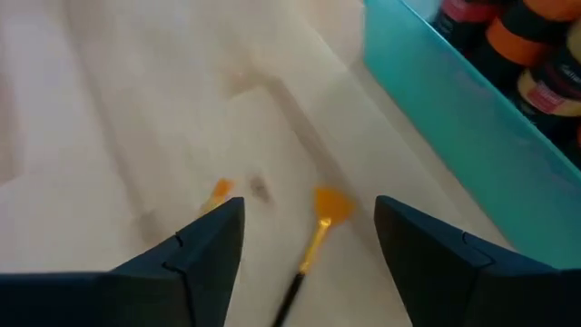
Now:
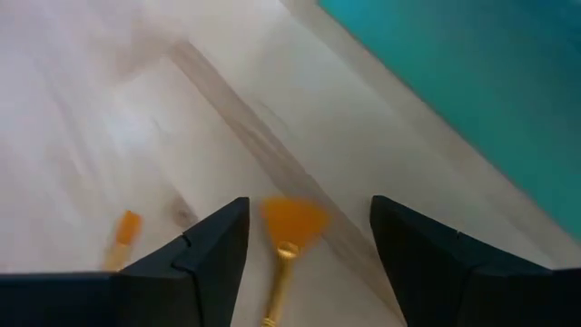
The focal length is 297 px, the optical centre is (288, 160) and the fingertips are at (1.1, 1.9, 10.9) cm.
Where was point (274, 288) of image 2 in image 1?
[311, 244]
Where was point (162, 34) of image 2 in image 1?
[262, 72]
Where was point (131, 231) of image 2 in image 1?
[224, 189]
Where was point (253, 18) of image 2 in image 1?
[325, 70]
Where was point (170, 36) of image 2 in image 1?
[268, 74]
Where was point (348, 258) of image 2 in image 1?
[362, 234]
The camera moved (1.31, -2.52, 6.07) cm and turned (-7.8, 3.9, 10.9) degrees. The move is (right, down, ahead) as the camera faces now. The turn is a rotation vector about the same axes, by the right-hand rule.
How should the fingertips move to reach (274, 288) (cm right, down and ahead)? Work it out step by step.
Match in image 1: (311, 244)
Lens distortion: small
With the camera's turn undone = (311, 244) rotated by (7.8, -3.9, -10.9) degrees = (302, 198)
Parallax in y = 198 - 288 = -90 px
Pixels from centre = 198 - 160 = 38 px
Depth = (focal length * move down - pixels from centre * move ahead) / parallax = (297 * (-2.52) - 38 * 6.07) / (-90) = (-748.44 - 230.66) / (-90) = -979.1 / (-90) = 10.9 cm
Right of the camera = (x - centre x) * depth / focal length = (274 - 288) * 10.9 / 297 = -0.5 cm
Down from the camera = (y - centre y) * depth / focal length = (288 - 160) * 10.9 / 297 = 4.7 cm
Offset = (right, down, depth) - fingertips = (-0.5, 4.7, 10.9) - (1.1, 1.9, 10.9) = (-1.6, 2.8, 0.0) cm
Between the fingers? no
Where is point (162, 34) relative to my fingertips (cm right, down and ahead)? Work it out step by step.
Match in image 1: (262, 72)
Lens distortion: small
With the camera's turn undone = (262, 72) rotated by (7.8, -3.9, -10.9) degrees = (218, 34)
Parallax in x = 218 - 162 = 56 px
Pixels from centre = 218 - 288 = -70 px
Depth = (focal length * move right - pixels from centre * move ahead) / parallax = (297 * 1.31 - (-70) * 6.07) / 56 = (389.07 - (-424.9)) / 56 = 813.97 / 56 = 14.5 cm
Right of the camera = (x - centre x) * depth / focal length = (162 - 288) * 14.5 / 297 = -6.2 cm
Down from the camera = (y - centre y) * depth / focal length = (34 - 160) * 14.5 / 297 = -6.2 cm
Offset = (right, down, depth) - fingertips = (-6.2, -6.2, 14.5) - (1.1, 1.9, 10.9) = (-7.3, -8.1, 3.6) cm
Between the fingers? no
